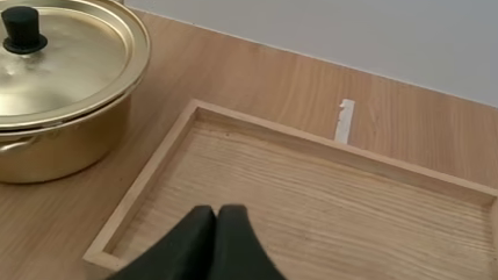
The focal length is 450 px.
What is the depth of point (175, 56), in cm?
46.3
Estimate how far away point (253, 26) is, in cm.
49.6
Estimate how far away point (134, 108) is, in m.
0.394
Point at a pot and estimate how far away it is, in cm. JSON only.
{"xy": [20, 78], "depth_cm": 28.9}
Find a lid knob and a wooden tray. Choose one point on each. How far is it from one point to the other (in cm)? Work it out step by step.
Lid knob: at (20, 20), depth ≈ 29.4 cm
Wooden tray: at (402, 249), depth ≈ 31.1 cm
Difference in the image plane ≈ 29.9 cm
Depth difference = 31.1 - 29.4 = 1.7 cm
Total distance = sqrt(difference in the image plane^2 + depth difference^2) = sqrt(29.9^2 + 1.7^2) = 29.9 cm
